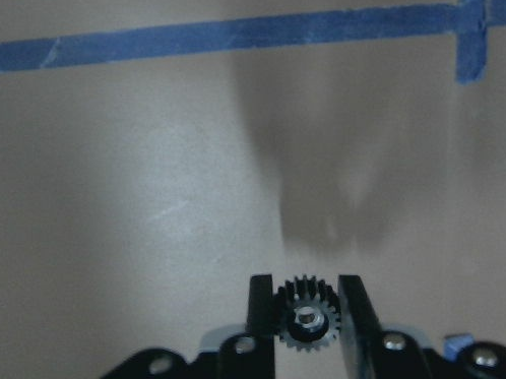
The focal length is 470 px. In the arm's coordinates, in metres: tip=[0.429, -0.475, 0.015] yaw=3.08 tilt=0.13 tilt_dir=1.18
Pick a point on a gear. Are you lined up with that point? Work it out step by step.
Gear: at (307, 305)
Spot straight below the gripper: (305, 305)
Gap right in the picture ≈ 0.001 m
Gap up in the picture ≈ 0.004 m
Picture right, in the arm's axes = (cos(yaw), sin(yaw)) = (cos(3.08), sin(3.08)) = (-0.998, 0.062)
Picture up, in the arm's axes = (-sin(yaw), cos(yaw)) = (-0.062, -0.998)
Move = gap right · picture right + gap up · picture up = 0.001 · (-0.998, 0.062) + 0.004 · (-0.062, -0.998) = (-0.001, -0.004) m
Goal = tip + move = (0.429, -0.475) + (-0.001, -0.004) = (0.428, -0.479) m
Length of the move = √((-0.001)² + (-0.004)²) = 0.004 m
Lined up (within 0.02 m)? 0.004 < 0.02, so yes
